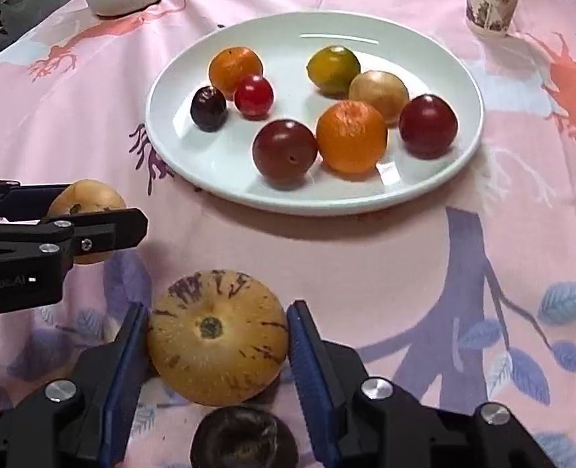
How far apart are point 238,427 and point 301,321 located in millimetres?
83

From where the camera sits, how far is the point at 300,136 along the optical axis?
23.7cm

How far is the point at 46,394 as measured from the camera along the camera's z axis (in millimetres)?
66

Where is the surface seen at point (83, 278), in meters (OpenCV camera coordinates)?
(-0.127, 0.029, 0.233)

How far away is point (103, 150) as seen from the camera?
0.308 m

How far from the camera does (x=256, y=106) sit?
0.291 m

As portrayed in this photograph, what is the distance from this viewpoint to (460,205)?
0.245 metres

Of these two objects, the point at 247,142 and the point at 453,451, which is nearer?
the point at 453,451

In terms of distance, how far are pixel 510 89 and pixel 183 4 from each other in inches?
16.87

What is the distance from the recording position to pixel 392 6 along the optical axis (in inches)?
16.94

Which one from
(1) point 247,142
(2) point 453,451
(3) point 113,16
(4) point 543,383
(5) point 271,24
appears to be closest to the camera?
(2) point 453,451

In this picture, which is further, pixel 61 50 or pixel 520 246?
pixel 61 50

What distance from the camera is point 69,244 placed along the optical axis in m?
0.134

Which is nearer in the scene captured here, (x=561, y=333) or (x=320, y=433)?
(x=320, y=433)

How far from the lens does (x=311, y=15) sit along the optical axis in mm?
360

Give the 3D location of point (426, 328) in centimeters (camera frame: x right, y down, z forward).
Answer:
(7.4, 5.0, 20.3)

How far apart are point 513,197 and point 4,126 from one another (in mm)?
474

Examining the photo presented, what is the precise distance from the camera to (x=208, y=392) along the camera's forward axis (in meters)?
0.104

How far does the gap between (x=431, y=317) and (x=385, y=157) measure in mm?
116

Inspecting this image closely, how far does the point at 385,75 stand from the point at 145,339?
0.251 m

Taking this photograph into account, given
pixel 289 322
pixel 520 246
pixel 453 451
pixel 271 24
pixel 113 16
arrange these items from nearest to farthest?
pixel 453 451 → pixel 289 322 → pixel 520 246 → pixel 271 24 → pixel 113 16

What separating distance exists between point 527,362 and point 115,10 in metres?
0.623

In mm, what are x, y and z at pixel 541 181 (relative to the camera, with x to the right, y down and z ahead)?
(183, -33, 249)
